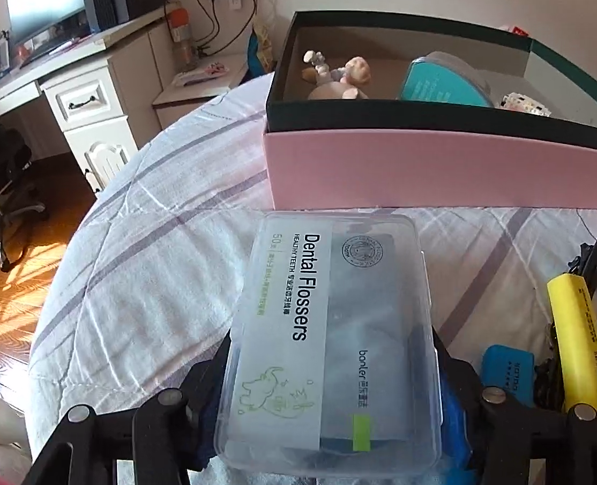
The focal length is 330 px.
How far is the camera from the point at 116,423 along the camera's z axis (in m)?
0.069

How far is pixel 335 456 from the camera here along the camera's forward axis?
0.232 ft

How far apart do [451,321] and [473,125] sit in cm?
8.7

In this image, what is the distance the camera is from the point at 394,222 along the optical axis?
118mm

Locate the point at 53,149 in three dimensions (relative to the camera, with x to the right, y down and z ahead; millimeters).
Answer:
(-1526, -567, 1567)

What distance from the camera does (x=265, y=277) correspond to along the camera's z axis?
10.6 cm

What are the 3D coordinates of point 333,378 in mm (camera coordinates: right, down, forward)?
(9, 37, 83)

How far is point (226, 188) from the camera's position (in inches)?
7.03

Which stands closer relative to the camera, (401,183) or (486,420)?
(486,420)

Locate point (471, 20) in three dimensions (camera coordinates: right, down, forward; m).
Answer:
(0.670, -0.907, 0.971)

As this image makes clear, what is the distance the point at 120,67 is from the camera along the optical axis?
0.762 m

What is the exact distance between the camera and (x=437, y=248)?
14.4cm

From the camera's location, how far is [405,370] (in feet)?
0.275

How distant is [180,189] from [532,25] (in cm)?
156.1

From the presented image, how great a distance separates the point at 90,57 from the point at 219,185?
91.7 cm

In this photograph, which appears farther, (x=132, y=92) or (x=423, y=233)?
(x=132, y=92)

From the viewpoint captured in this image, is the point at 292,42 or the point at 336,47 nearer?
the point at 292,42

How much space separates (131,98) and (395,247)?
102.6 centimetres

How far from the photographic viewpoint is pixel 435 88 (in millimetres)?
168

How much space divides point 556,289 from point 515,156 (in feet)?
0.240

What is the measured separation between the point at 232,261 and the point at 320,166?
0.058 meters

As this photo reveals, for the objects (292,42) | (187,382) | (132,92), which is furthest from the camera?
(132,92)

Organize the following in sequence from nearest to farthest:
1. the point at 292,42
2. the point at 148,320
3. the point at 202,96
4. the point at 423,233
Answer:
the point at 148,320, the point at 423,233, the point at 292,42, the point at 202,96
